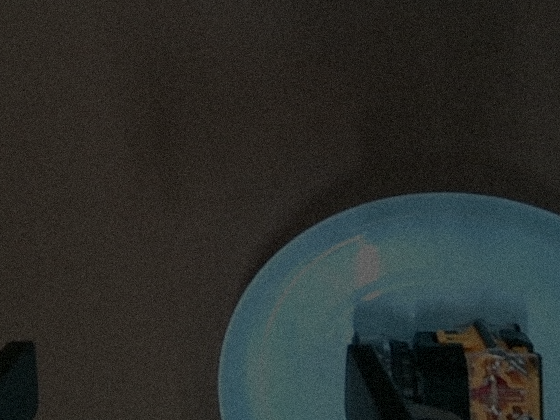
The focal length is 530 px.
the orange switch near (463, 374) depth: 0.207m
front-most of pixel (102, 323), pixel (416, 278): pixel (416, 278)
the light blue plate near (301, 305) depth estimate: 0.237m
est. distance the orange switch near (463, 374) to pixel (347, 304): 0.052m
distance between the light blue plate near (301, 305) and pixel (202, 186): 0.069m
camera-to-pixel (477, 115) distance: 0.213m
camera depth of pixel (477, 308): 0.227m
